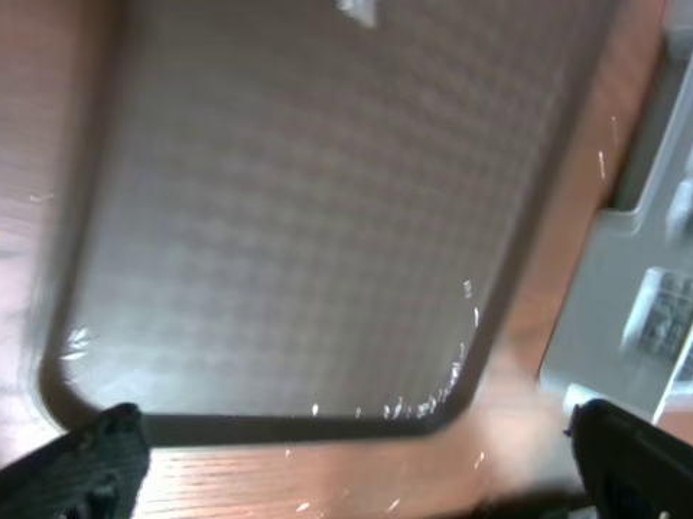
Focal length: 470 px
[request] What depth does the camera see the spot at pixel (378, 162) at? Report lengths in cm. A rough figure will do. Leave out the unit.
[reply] 28
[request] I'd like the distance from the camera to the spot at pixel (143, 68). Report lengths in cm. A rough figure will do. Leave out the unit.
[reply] 21
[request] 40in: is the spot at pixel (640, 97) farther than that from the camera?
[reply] No.
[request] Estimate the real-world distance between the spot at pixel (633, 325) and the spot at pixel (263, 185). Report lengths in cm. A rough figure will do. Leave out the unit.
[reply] 31
